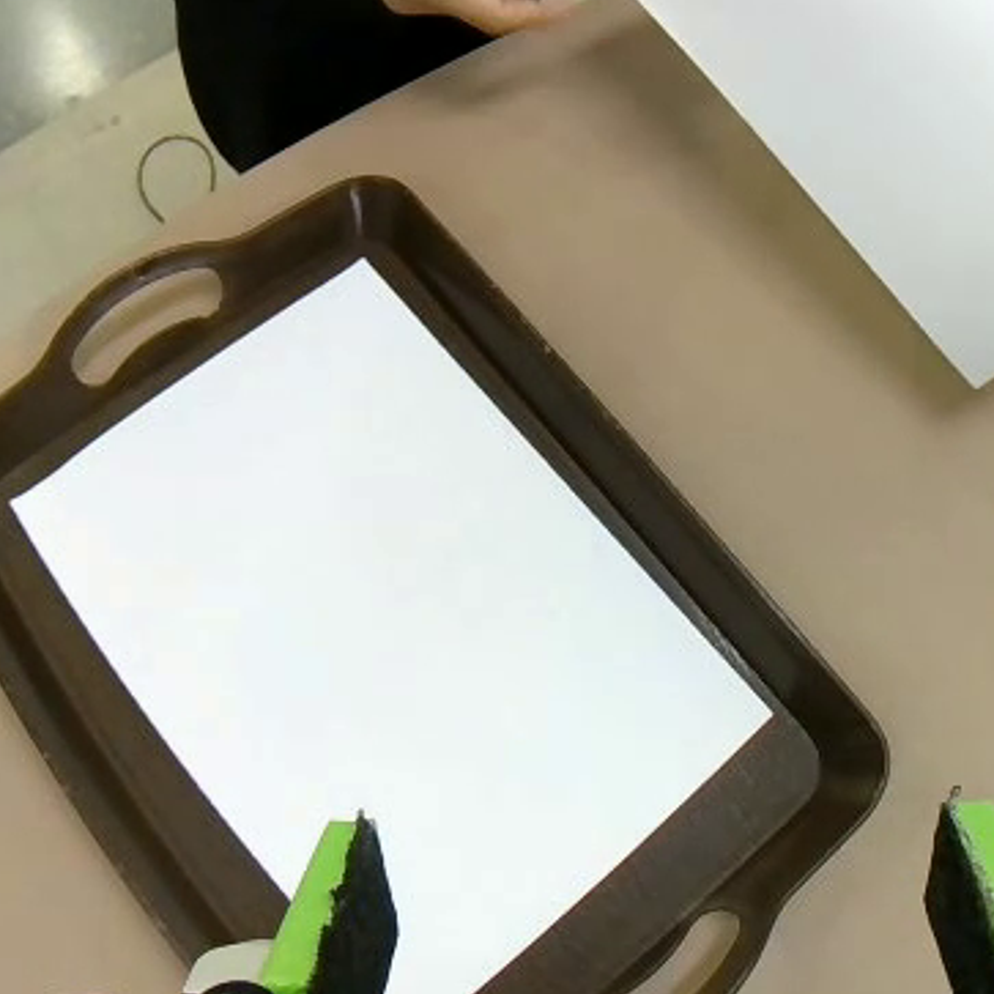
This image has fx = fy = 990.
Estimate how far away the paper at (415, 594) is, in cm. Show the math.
True size ≈ 20.7 cm
Edges: (203, 784), (551, 474)
Size in pixels = √((551 - 203)² + (784 - 474)²) = 466 px
Distance from the camera = focal length · true size / size in pixels = 990 · 20.7 / 466 = 44.0 cm
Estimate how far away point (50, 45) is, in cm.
145.6
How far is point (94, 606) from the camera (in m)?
0.390
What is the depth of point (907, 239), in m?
0.445
